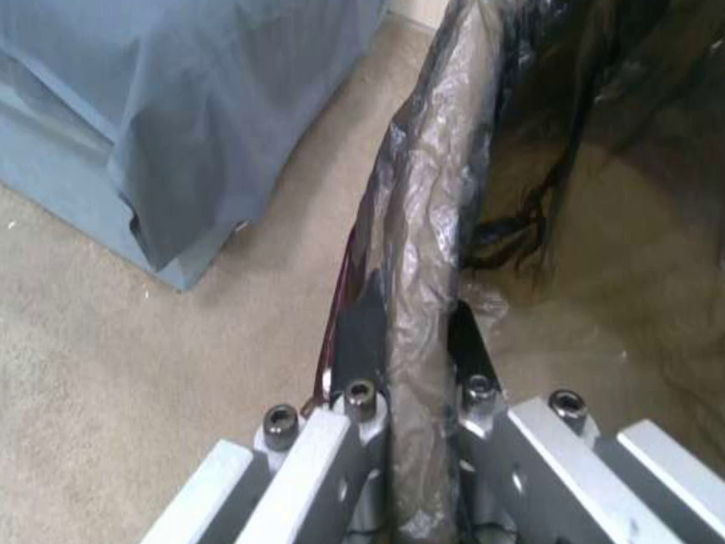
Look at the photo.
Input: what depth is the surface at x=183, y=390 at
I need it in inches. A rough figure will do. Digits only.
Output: 20
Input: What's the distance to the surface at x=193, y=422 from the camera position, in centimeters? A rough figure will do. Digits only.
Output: 48
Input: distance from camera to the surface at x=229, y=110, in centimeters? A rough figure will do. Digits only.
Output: 40
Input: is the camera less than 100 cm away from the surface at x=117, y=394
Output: Yes
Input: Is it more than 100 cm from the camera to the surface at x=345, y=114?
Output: No
